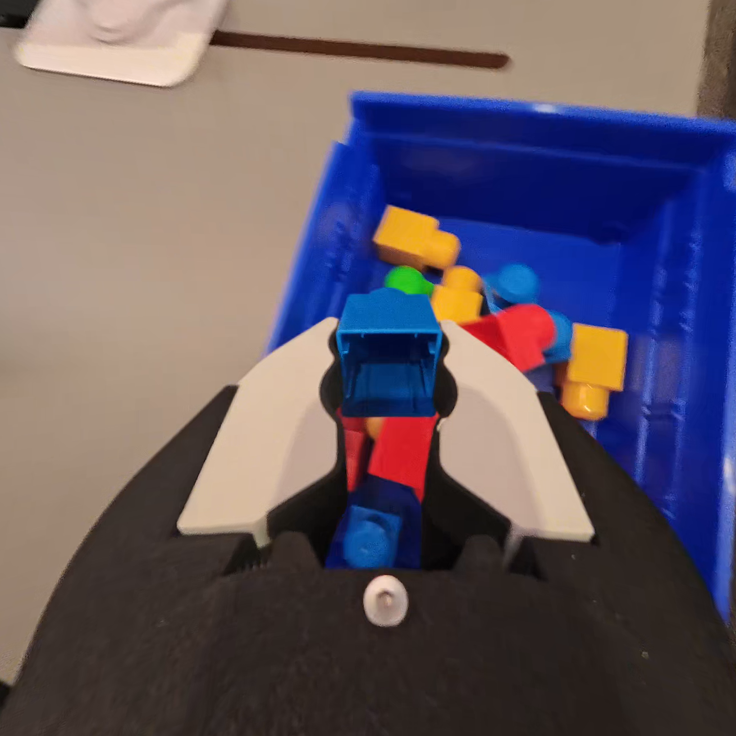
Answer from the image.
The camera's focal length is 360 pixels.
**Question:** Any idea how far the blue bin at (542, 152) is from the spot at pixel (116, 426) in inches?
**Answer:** 14.7 inches

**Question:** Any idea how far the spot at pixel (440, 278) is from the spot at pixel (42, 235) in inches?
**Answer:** 15.2 inches

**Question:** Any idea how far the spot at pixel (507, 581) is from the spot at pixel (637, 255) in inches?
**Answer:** 10.6 inches

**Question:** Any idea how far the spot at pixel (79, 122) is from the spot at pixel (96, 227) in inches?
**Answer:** 5.2 inches

